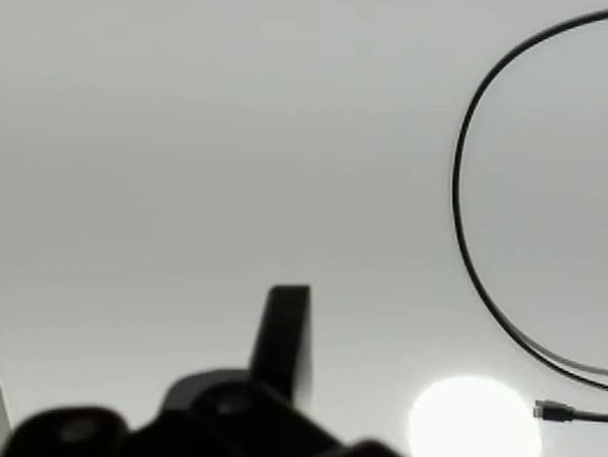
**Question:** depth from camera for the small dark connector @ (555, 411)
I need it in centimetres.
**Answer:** Around 57.0cm

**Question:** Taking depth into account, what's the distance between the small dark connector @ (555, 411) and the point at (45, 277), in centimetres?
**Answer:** Around 38.6cm

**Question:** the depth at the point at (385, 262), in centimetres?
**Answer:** Around 58.4cm

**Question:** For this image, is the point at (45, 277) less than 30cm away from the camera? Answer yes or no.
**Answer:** No

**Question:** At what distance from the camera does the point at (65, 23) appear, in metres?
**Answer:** Around 0.613m

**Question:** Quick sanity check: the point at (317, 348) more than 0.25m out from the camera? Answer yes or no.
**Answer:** Yes

